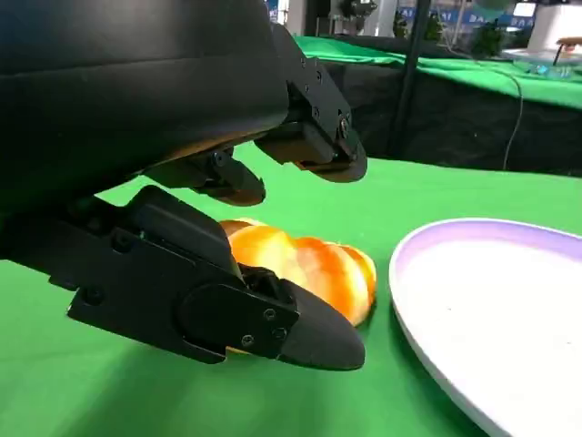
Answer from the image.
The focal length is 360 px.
* **the spot at pixel (43, 243) observed depth (cm):** 7.2
* **closest to lens, the spot at pixel (209, 381) or the spot at pixel (520, 155):** spot at pixel (209, 381)
* **the spot at pixel (485, 150) z-depth (cm):** 75.2
* **distance to the spot at pixel (390, 55) minus distance to the spot at pixel (460, 355) (cm):** 59.1
